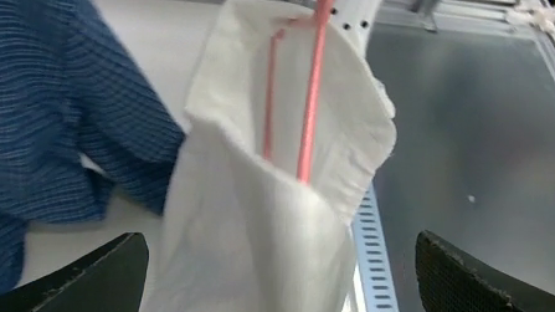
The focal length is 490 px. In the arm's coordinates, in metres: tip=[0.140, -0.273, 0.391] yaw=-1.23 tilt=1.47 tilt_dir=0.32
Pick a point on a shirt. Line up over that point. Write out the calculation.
Shirt: pixel (1, 78)
Spot straight below the gripper: (275, 244)
Gap right in the image ≈ -0.188 m
Gap up in the image ≈ 0.202 m
Image right, in the arm's axes = (cos(yaw), sin(yaw)) = (cos(-1.23), sin(-1.23)) = (0.334, -0.942)
Image up, in the arm's axes = (-sin(yaw), cos(yaw)) = (0.942, 0.334)
Move = gap right × image right + gap up × image up = -0.188 × (0.334, -0.942) + 0.202 × (0.942, 0.334) = (0.127, 0.245) m
Target = tip + move = (0.140, -0.273) + (0.127, 0.245) = (0.267, -0.028) m
Length of the move = √(0.127² + 0.245²) = 0.276 m
Lined up already (within 0.02 m)? 0.276 ≥ 0.02, so no
